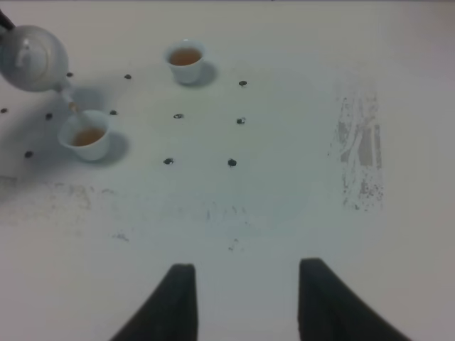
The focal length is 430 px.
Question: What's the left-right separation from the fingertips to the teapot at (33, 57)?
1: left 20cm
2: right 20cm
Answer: 1

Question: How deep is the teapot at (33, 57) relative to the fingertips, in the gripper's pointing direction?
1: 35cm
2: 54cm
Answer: 1

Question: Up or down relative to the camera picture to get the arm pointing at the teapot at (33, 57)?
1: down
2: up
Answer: 2

